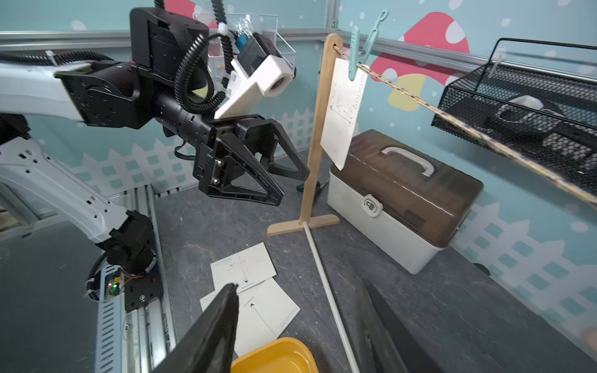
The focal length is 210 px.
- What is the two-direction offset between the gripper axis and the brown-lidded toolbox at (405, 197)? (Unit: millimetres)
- Right 244 millimeters, then down 150 millimeters.
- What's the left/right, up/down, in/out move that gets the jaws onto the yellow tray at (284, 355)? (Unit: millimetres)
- Left 18 millimeters, then down 363 millimeters, then forward 152 millimeters.
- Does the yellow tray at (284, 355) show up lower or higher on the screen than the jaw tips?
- Lower.
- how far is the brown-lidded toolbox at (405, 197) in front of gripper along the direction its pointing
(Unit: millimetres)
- 339 millimeters.
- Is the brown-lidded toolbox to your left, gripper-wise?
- No.
